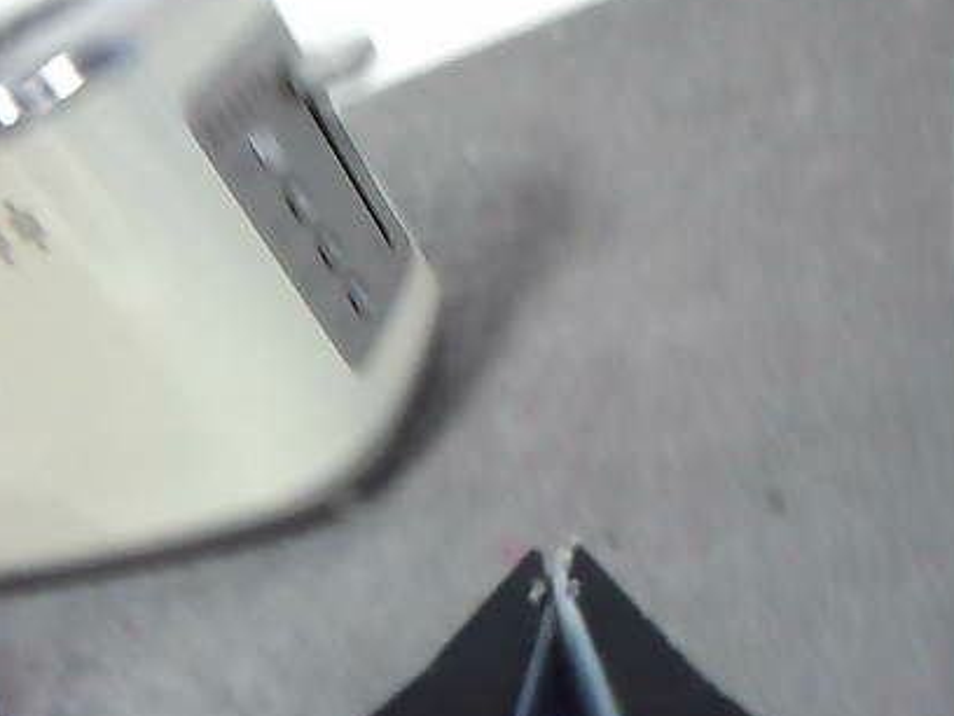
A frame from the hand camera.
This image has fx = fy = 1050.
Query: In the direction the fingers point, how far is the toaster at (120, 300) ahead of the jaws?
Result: Approx. 21.6 centimetres
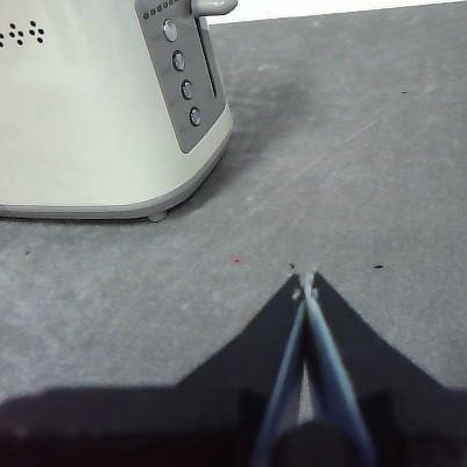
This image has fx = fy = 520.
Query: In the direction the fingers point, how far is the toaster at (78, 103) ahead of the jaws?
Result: Approx. 21.5 centimetres
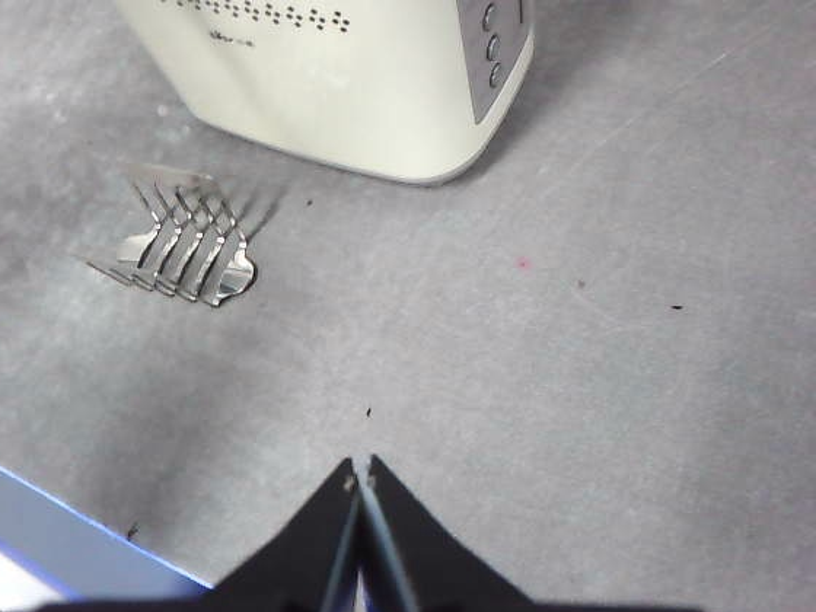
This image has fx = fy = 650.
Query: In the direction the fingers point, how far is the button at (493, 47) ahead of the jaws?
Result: Approx. 30.4 centimetres
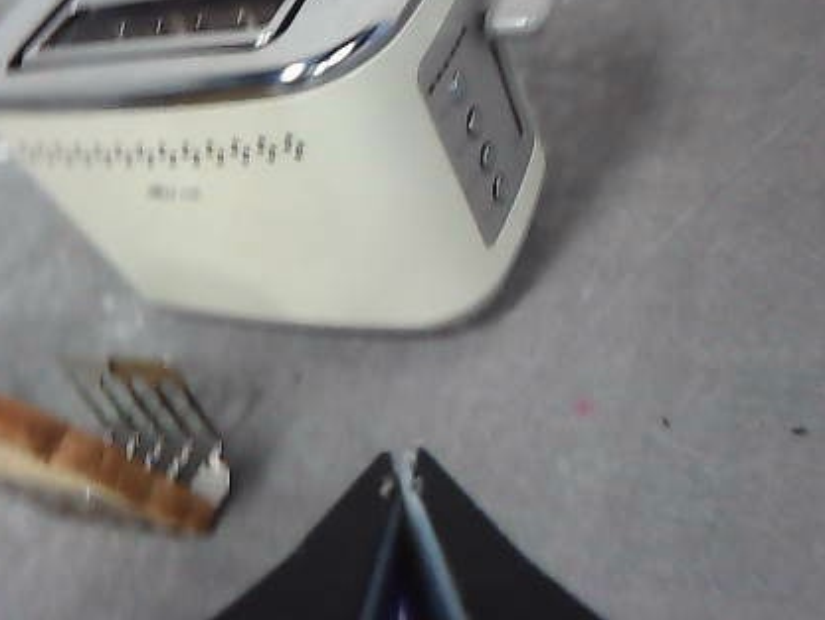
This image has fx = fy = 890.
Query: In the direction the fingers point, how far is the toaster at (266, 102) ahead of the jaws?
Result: Approx. 24.8 centimetres
